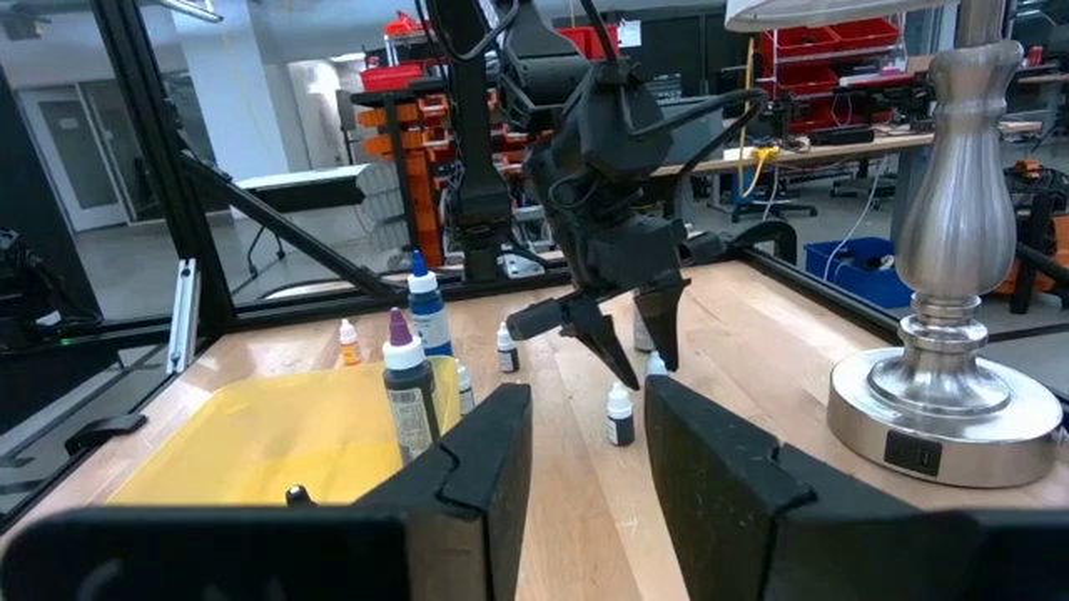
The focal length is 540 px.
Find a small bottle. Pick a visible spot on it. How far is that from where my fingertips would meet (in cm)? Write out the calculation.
Where the fingertips would meet: pixel (589, 395), depth ~ 10.9 cm
Small bottle: pixel (622, 411), depth ~ 39.3 cm
Forward = object depth - fingertip depth = 39.3 - 10.9 = 28.4 cm
Right of the fingertips ~ 5.1 cm
Down from the fingertips ~ 6.0 cm
Straight-line distance = sqrt(forward**2 + right**2 + down**2) = sqrt(28.4**2 + 5.1**2 + 6.0**2) = 29.5 cm
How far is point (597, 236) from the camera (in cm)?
38.2
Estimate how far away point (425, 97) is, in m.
2.394
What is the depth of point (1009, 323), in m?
2.267
